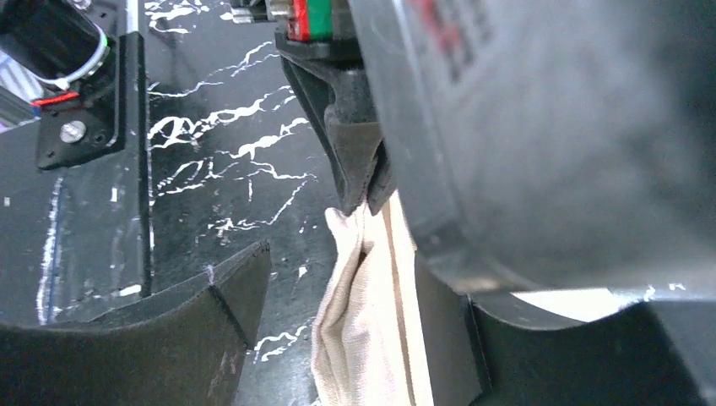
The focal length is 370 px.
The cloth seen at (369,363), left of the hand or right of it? I'm going with right.
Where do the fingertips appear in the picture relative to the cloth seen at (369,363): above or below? In the picture, the fingertips are above the cloth seen at (369,363).
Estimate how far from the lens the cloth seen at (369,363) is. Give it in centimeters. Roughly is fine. The camera is 17 centimeters from the cloth seen at (369,363).
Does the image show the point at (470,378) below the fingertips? Yes.
